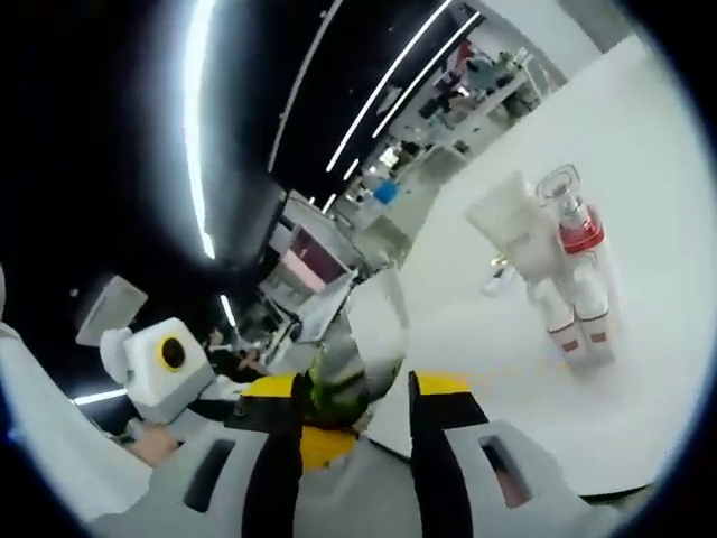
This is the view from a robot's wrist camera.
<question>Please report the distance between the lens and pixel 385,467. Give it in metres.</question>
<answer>0.26 metres, roughly.</answer>
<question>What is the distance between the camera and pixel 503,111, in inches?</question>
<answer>It's roughly 89 inches from the lens.</answer>
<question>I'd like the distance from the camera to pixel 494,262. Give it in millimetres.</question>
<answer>Roughly 389 millimetres.</answer>
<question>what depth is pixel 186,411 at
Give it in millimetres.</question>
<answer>Maybe 120 millimetres.</answer>
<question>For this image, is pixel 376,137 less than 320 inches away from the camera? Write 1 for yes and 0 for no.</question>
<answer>1</answer>
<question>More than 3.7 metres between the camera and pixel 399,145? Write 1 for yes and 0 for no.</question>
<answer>1</answer>
